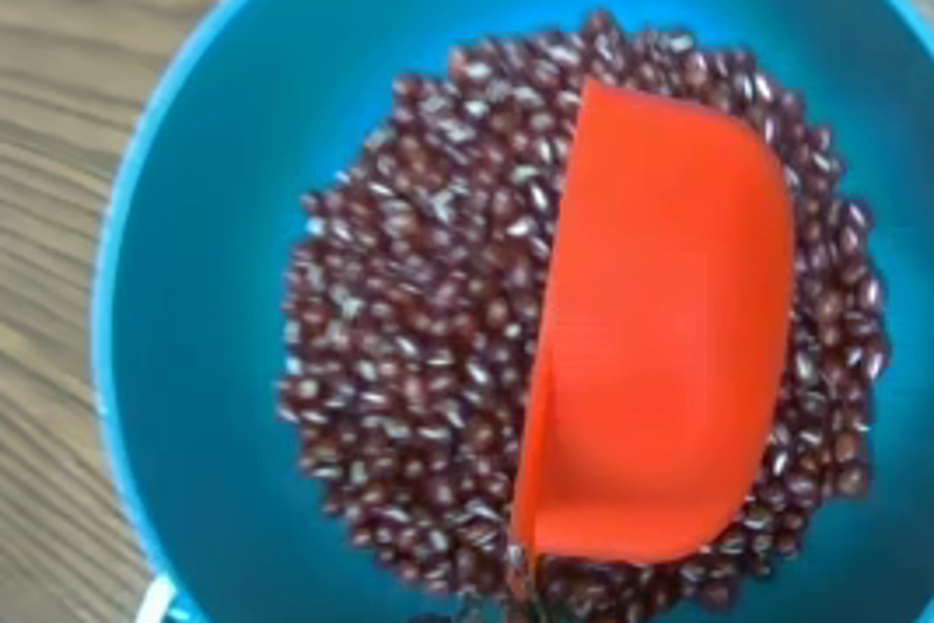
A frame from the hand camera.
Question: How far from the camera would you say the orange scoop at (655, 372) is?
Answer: Estimated at 126 millimetres.

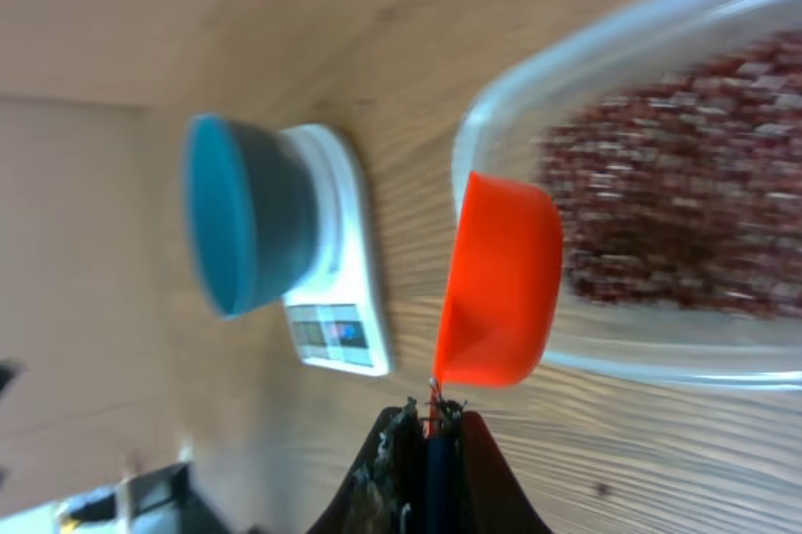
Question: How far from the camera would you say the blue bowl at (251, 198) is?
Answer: Estimated at 352 millimetres.

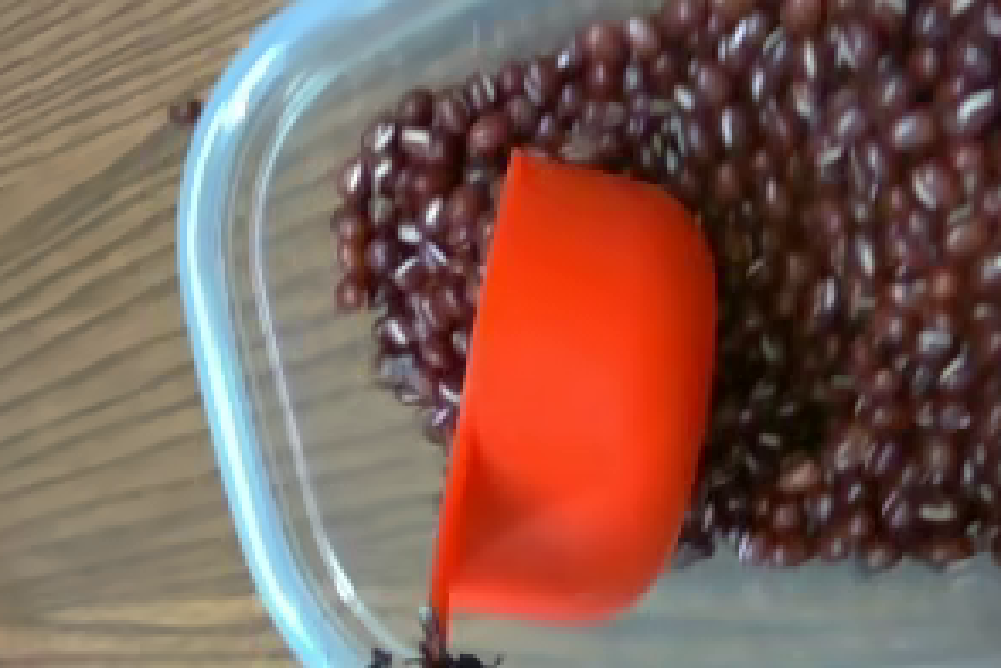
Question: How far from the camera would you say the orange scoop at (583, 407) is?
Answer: Estimated at 129 millimetres.

